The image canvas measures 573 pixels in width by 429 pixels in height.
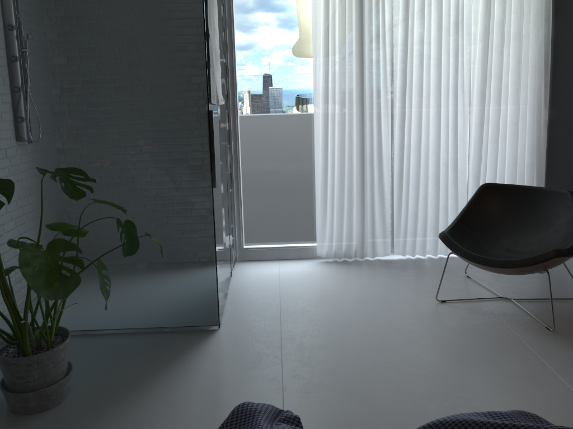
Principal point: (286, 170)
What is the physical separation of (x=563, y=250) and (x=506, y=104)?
149 centimetres

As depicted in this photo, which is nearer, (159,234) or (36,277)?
(36,277)

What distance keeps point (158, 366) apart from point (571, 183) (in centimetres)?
308

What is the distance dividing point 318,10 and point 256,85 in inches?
29.3

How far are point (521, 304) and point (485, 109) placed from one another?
1.54 metres

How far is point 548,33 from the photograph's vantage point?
378cm

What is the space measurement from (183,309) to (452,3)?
2.93m

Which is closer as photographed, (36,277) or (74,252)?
(36,277)

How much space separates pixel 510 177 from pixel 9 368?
3.59m

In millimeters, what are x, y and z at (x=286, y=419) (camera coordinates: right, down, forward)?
(-1, 605, 1198)

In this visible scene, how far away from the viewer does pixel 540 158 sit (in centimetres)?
393

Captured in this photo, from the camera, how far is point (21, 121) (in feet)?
8.81

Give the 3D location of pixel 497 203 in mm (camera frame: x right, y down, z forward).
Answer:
(1467, 227, 3433)

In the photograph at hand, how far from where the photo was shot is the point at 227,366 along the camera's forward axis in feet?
8.15

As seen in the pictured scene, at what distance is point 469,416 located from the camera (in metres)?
1.10

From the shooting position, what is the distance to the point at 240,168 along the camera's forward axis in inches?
158

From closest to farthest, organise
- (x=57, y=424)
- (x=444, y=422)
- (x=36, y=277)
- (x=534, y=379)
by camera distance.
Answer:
(x=444, y=422) → (x=36, y=277) → (x=57, y=424) → (x=534, y=379)

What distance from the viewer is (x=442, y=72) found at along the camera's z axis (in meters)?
3.86

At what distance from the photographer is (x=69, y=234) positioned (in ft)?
8.00

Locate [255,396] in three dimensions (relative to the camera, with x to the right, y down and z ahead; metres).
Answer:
(-0.14, 1.02, 2.22)

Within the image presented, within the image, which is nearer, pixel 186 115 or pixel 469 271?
pixel 186 115

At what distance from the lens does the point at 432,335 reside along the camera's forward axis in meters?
2.74

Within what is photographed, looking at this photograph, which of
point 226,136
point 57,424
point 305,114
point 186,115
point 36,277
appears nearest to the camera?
point 36,277
